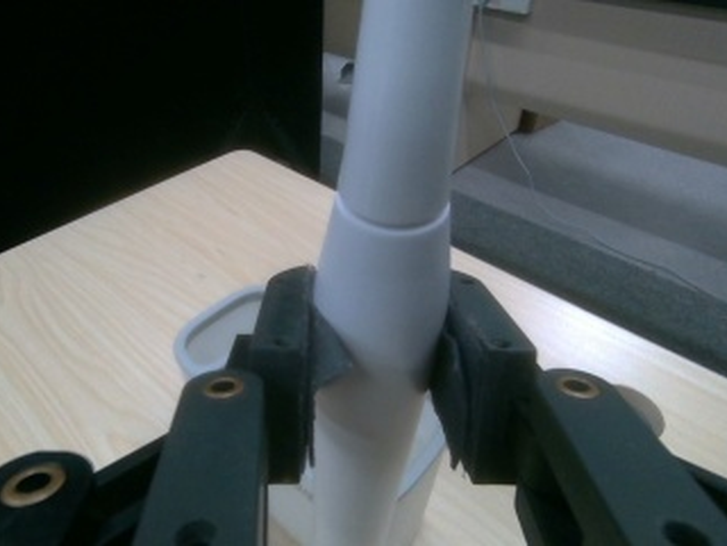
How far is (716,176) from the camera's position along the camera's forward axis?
206.3 cm

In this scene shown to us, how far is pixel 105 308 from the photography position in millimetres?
430

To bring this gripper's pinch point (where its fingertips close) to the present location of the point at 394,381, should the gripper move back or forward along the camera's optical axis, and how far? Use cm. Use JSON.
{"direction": "back", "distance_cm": 2.2}

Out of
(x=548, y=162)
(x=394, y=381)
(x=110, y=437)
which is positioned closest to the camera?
(x=394, y=381)

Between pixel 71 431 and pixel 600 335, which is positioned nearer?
pixel 71 431

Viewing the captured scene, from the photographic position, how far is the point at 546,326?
445 millimetres

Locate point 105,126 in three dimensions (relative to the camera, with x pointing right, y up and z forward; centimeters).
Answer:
(-55.5, 31.6, 102.0)

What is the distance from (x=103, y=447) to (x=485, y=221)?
1.586 meters

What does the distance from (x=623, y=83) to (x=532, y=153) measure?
71.9 centimetres

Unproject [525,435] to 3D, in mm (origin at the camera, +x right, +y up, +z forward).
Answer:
(24, -24, 74)

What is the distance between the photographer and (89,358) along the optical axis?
1.271 feet

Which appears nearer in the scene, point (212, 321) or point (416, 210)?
point (416, 210)

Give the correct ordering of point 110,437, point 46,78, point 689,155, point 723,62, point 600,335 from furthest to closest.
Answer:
point 689,155
point 723,62
point 46,78
point 600,335
point 110,437

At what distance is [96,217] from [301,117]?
2.906ft

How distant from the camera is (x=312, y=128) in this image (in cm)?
133.5

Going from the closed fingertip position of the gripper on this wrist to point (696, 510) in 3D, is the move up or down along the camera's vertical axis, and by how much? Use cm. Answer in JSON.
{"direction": "down", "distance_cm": 1.7}

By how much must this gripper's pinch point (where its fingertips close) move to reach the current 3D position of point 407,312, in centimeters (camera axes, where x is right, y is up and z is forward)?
(0.8, 0.0, -2.8)

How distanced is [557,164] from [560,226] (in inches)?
17.35

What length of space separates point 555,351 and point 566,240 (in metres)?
1.390

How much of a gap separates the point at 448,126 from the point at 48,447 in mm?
375

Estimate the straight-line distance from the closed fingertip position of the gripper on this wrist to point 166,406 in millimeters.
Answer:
302

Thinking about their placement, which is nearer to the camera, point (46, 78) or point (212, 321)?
point (212, 321)

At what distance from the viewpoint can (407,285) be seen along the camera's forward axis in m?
0.082

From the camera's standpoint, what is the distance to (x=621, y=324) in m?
1.439

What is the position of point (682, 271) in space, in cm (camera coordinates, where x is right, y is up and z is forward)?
(98.8, 0.3, 160.9)

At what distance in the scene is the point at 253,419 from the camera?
0.204 feet

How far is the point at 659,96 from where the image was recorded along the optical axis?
4.567 feet
